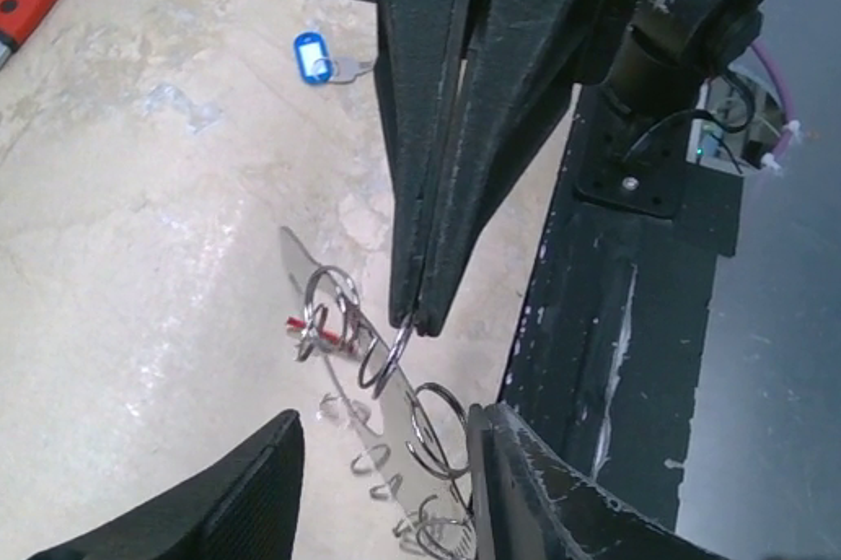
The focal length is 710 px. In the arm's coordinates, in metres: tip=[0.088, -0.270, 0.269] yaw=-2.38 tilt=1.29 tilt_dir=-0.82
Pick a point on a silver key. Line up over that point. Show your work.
Silver key: pixel (349, 67)
Where the gripper would land: (401, 549)
Error right in the image ≈ -0.045 m
Error up in the image ≈ 0.330 m
Image right, in the arm's axes = (cos(yaw), sin(yaw)) = (cos(-2.38), sin(-2.38)) = (-0.724, -0.690)
Image up, in the arm's axes = (-sin(yaw), cos(yaw)) = (0.690, -0.724)
Move = error right × image right + error up × image up = -0.045 × (-0.724, -0.690) + 0.330 × (0.690, -0.724) = (0.260, -0.208) m
New position = tip + move = (0.088, -0.270) + (0.260, -0.208) = (0.348, -0.478) m
Length of the move = √(0.260² + (-0.208)²) = 0.333 m
Lined up to begin with (within 0.02 m)? 0.333 ≥ 0.02, so no
